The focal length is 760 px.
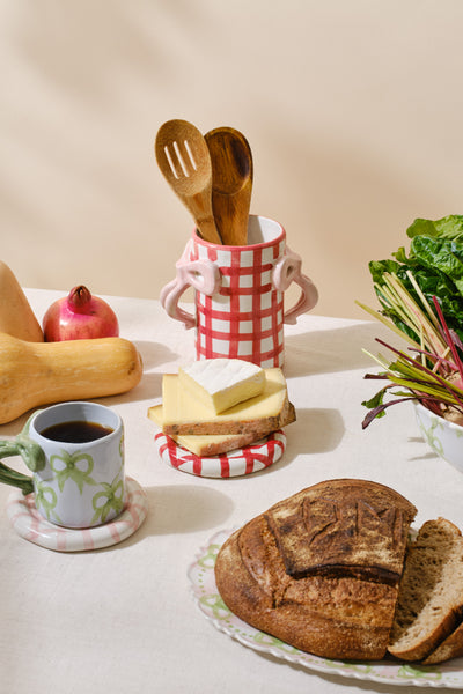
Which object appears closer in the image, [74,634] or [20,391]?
[74,634]

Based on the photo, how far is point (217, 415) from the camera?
3.56 ft

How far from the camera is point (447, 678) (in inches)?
27.7

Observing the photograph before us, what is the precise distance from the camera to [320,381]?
1.34 metres

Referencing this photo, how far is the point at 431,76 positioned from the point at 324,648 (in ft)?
6.00

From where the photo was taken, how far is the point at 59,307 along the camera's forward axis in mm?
1338

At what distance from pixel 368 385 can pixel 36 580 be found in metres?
0.69

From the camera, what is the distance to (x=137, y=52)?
2354mm

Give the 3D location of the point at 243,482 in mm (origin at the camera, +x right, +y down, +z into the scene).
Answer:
(17, 189, 1050)

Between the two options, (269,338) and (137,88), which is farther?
(137,88)

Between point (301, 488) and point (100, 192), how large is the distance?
184 cm

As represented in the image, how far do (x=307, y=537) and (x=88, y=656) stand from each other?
0.83 ft

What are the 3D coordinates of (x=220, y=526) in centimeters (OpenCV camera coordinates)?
(-1, 23, 96)

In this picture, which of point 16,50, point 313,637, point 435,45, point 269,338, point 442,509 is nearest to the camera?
point 313,637

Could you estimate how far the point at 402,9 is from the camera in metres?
2.07

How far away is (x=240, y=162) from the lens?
1.30 meters

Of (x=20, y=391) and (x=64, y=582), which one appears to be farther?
(x=20, y=391)

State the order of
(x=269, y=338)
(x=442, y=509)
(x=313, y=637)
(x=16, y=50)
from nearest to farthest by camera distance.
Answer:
1. (x=313, y=637)
2. (x=442, y=509)
3. (x=269, y=338)
4. (x=16, y=50)

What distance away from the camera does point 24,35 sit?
244cm

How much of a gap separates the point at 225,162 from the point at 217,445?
0.52 m

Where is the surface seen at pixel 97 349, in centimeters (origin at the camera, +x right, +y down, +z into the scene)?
(-22, 0, 123)

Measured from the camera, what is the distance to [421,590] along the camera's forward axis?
80cm

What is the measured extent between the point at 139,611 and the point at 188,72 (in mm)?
1910
